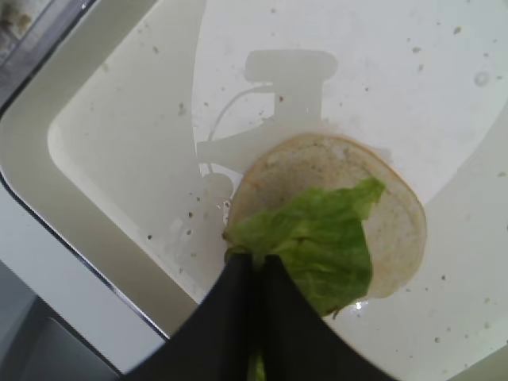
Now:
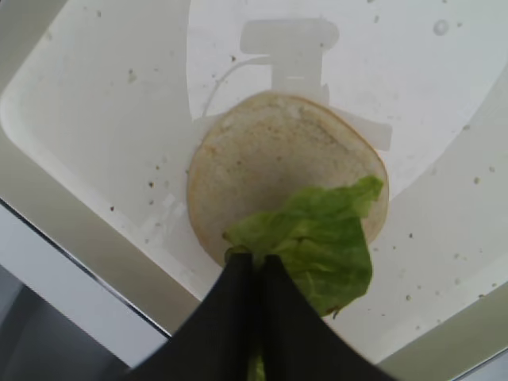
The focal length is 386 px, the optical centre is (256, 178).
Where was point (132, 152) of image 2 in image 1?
[173, 182]
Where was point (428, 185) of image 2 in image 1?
[462, 229]
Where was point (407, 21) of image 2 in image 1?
[449, 72]
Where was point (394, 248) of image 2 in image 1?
[425, 289]
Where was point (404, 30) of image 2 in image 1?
[445, 81]
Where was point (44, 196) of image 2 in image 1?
[85, 220]
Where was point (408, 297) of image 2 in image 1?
[437, 339]
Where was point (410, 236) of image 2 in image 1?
[443, 277]
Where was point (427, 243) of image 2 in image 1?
[458, 286]
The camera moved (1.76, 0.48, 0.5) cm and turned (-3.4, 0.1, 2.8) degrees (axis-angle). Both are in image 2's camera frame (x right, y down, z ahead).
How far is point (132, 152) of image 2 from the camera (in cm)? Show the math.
Match in image 1: (173, 182)
Lens distortion: small
With the camera's turn undone = (173, 182) rotated by (3.4, -0.1, -2.8) degrees = (172, 163)
Parallax in x = 172 - 132 = 40 px
Pixels from centre = 172 - 256 = -84 px
Depth = (focal length × move right - pixels from centre × move ahead) / parallax = (386 × 1.76 - (-84) × 0.5) / 40 = (679.36 - (-42)) / 40 = 721.36 / 40 = 18.0 cm
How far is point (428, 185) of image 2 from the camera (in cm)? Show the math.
Match in image 1: (462, 229)
Lens distortion: small
With the camera's turn undone = (462, 229) rotated by (3.4, -0.1, -2.8) degrees = (462, 196)
Parallax in x = 462 - 428 = 34 px
Pixels from centre = 462 - 256 = 206 px
Depth = (focal length × move right - pixels from centre × move ahead) / parallax = (386 × 1.76 - 206 × 0.5) / 34 = (679.36 - 103) / 34 = 576.36 / 34 = 17.0 cm
